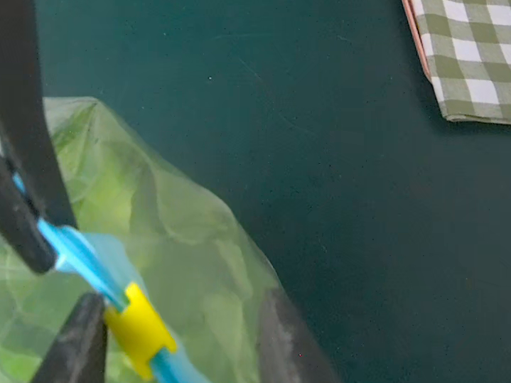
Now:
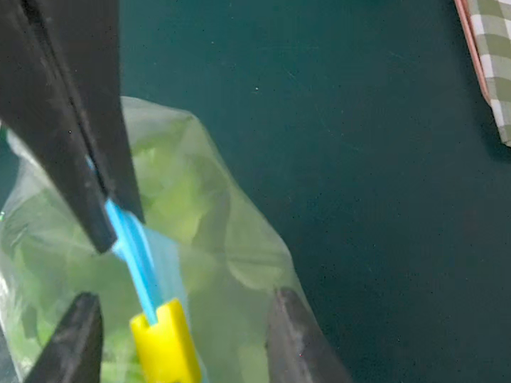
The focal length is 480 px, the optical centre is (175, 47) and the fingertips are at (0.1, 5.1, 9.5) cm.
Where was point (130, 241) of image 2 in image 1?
[74, 251]
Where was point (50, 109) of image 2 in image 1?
out of view
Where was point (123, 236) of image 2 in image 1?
[64, 249]
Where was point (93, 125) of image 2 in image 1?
[17, 148]
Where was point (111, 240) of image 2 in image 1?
[52, 257]
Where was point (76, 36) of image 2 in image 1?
out of view
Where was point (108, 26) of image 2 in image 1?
[29, 47]
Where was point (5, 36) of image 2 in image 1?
out of view
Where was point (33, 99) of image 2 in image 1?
out of view
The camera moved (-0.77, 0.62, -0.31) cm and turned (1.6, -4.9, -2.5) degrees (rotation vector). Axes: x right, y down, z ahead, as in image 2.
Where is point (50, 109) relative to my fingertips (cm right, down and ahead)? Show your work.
In image 1: out of view, so can't triangulate
Depth by eye ≈ 9.0 cm
Right of the camera = (x - centre x) · depth / focal length = (50 - 175) · 9.0 / 480 = -2.3 cm
Down from the camera = (y - centre y) · depth / focal length = (109 - 47) · 9.0 / 480 = 1.2 cm
Offset = (right, down, depth) - fingertips = (-2.3, 1.2, 9.0) - (0.1, 5.1, 9.5) = (-2.4, -3.9, -0.5) cm
Between the fingers? no
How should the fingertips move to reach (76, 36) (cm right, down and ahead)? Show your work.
In image 1: out of view, so can't triangulate
Depth by eye ≈ 8.8 cm
Right of the camera = (x - centre x) · depth / focal length = (76 - 175) · 8.8 / 480 = -1.8 cm
Down from the camera = (y - centre y) · depth / focal length = (36 - 47) · 8.8 / 480 = -0.2 cm
Offset = (right, down, depth) - fingertips = (-1.8, -0.2, 8.8) - (0.1, 5.1, 9.5) = (-1.9, -5.3, -0.7) cm
Between the fingers? no
